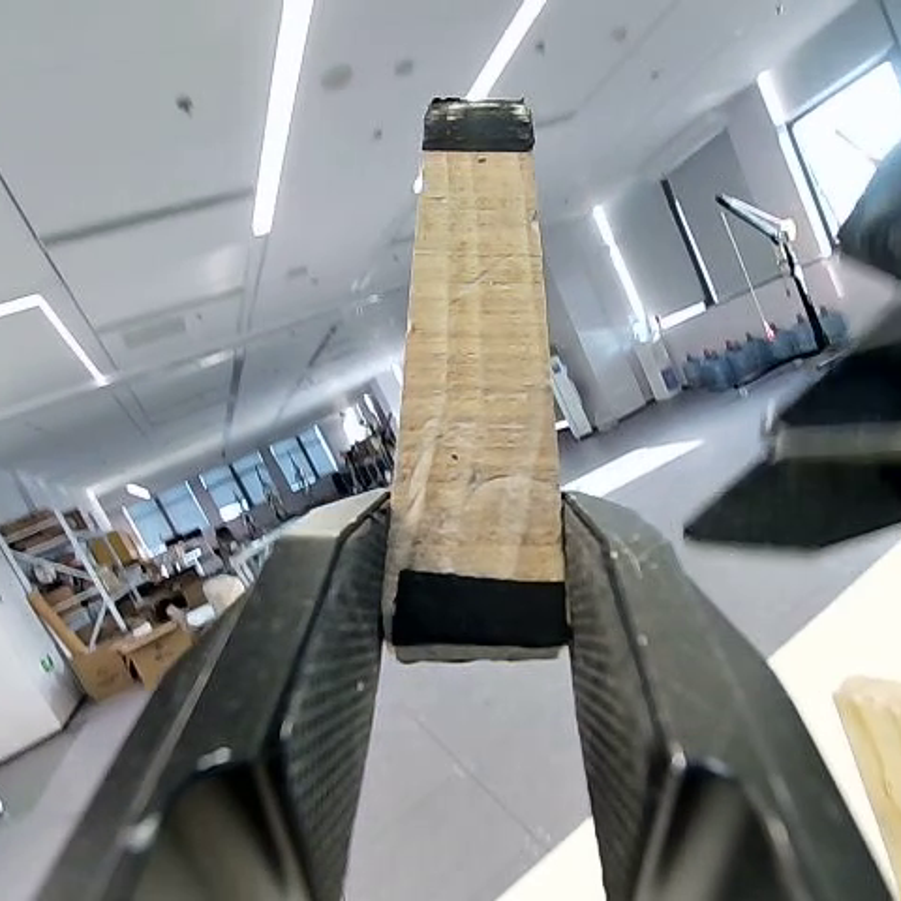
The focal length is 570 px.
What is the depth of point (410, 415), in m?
0.108
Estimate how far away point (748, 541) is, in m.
0.139
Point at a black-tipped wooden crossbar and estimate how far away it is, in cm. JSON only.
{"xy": [475, 336], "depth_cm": 11.5}
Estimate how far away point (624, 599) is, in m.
0.064
